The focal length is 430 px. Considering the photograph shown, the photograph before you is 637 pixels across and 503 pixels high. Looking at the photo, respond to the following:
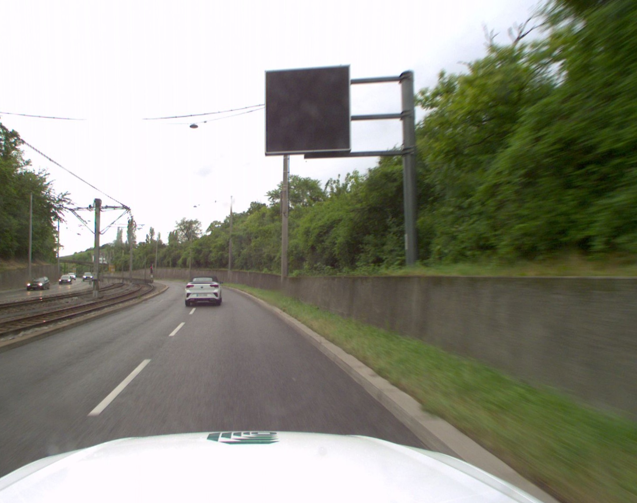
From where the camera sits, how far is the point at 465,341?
21.1 ft

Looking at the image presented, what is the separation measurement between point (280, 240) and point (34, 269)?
40.9 meters

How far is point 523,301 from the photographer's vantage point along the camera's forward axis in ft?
17.6

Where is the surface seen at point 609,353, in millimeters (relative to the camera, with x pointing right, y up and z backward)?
(2439, -883, -4221)

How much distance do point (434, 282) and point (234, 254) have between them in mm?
54494

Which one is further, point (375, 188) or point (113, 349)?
point (375, 188)

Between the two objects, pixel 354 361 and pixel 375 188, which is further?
pixel 375 188

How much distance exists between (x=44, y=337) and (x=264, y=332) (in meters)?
5.50

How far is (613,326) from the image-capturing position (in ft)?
13.9

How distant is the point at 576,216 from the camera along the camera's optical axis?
732 cm

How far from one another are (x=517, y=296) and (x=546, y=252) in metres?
3.10

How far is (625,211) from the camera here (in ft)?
21.4

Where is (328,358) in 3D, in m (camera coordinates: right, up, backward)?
(0.11, -1.84, -7.47)

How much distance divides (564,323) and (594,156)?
400 centimetres

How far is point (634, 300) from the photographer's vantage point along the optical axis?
4.08 m

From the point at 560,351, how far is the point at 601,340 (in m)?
0.49

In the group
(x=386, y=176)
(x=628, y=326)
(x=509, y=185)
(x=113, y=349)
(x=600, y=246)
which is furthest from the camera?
(x=386, y=176)

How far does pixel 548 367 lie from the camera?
487cm

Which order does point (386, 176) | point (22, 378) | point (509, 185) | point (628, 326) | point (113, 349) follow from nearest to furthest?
point (628, 326), point (22, 378), point (113, 349), point (509, 185), point (386, 176)

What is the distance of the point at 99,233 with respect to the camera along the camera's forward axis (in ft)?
92.8

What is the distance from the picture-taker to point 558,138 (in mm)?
7644

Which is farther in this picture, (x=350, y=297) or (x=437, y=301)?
(x=350, y=297)

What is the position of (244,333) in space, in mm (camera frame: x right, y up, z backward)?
(-1940, -2048, -10572)
